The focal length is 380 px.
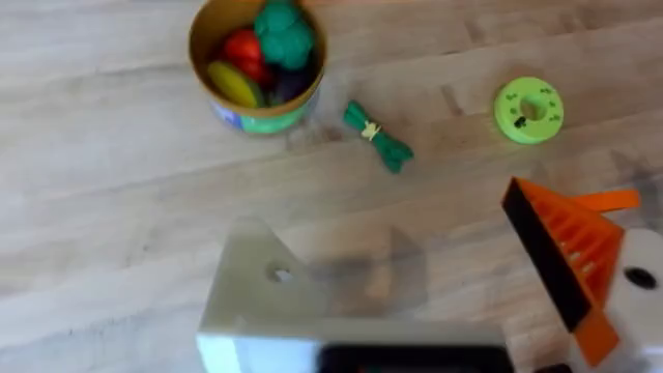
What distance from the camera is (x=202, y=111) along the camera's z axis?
19.29 inches

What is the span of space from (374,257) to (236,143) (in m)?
0.224

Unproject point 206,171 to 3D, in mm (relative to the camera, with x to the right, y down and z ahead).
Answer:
(-151, -23, 467)

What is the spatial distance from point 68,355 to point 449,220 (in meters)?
0.453

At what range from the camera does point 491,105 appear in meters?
0.540

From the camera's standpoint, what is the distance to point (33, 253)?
41.9 centimetres

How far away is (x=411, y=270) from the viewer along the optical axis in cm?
45.6

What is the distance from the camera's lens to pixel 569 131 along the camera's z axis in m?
0.543

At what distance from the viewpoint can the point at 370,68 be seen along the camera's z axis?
0.535m

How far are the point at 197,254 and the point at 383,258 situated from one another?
8.66 inches

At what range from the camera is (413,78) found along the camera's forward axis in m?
0.538

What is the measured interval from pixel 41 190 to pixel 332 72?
387mm

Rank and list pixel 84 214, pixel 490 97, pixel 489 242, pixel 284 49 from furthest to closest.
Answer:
pixel 490 97 → pixel 489 242 → pixel 84 214 → pixel 284 49

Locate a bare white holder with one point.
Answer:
[310, 285]

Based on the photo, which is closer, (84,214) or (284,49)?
(284,49)

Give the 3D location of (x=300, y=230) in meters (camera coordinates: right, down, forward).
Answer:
(-0.033, 0.049, 0.457)

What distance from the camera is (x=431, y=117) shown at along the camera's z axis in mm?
523

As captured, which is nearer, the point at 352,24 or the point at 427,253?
the point at 427,253
